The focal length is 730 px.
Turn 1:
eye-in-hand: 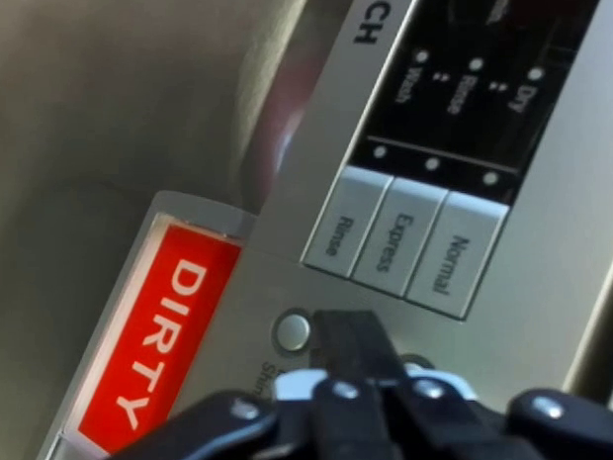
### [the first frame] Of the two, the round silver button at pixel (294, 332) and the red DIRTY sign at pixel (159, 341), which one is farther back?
I'd go with the red DIRTY sign.

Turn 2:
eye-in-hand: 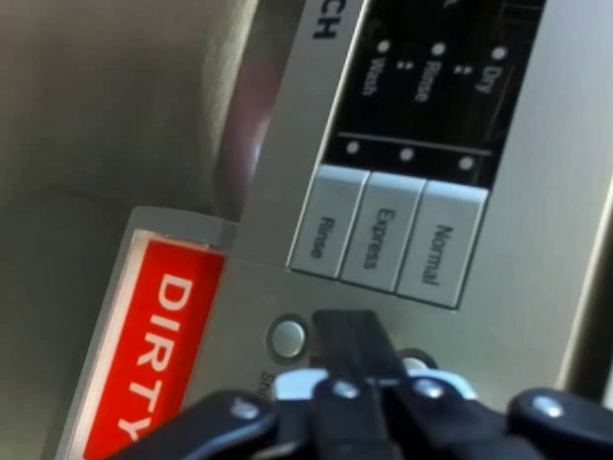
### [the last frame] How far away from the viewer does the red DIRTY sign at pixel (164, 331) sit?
About 22.6 centimetres from the camera.

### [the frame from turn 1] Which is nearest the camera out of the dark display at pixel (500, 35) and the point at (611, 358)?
The nearer one is the point at (611, 358).

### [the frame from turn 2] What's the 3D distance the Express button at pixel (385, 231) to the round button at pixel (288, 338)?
About 3.8 centimetres apart.

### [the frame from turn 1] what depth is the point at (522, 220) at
Maybe 18.0 centimetres.

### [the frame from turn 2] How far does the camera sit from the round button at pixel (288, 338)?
I'd estimate 19.3 centimetres.

